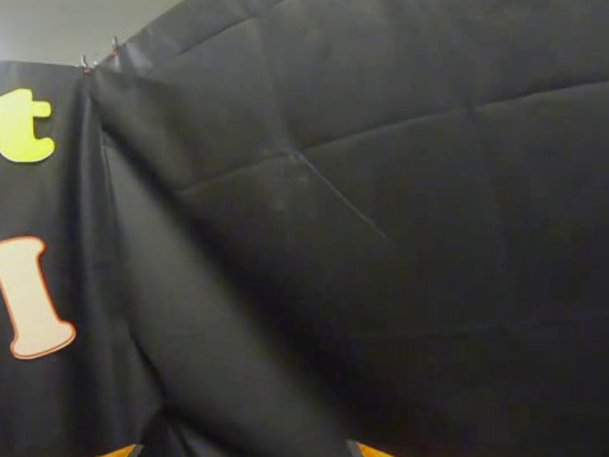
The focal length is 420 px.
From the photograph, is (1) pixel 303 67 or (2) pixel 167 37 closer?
(1) pixel 303 67

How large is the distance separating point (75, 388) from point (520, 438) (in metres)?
0.917

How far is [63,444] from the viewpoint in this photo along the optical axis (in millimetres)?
667

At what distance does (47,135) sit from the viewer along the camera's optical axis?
0.960 metres

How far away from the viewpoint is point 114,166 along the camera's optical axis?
0.996 meters

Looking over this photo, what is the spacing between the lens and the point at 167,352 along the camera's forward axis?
2.722 feet

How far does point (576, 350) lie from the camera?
445mm

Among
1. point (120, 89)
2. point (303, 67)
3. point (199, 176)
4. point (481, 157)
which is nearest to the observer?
point (481, 157)

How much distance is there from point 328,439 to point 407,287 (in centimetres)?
36.4

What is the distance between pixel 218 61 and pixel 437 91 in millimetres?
477

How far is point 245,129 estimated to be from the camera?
73.5 cm

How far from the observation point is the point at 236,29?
76.6cm

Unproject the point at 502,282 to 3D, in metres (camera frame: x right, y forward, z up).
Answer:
(0.271, 0.501, -0.074)

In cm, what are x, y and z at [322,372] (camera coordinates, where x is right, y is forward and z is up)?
(3.7, 66.8, -28.2)

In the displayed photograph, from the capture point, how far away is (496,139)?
19.65 inches

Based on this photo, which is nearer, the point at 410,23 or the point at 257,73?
the point at 410,23

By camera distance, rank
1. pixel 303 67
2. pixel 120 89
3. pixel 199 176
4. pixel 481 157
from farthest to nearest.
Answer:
1. pixel 120 89
2. pixel 199 176
3. pixel 303 67
4. pixel 481 157

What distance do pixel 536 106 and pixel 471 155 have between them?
5.00 inches

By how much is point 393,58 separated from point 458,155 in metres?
0.201

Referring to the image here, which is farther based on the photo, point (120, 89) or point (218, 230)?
point (120, 89)

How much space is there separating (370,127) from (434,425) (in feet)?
1.748

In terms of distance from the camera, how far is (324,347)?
25.89 inches

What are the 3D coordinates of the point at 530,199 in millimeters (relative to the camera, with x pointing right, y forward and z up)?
(299, 478, 51)
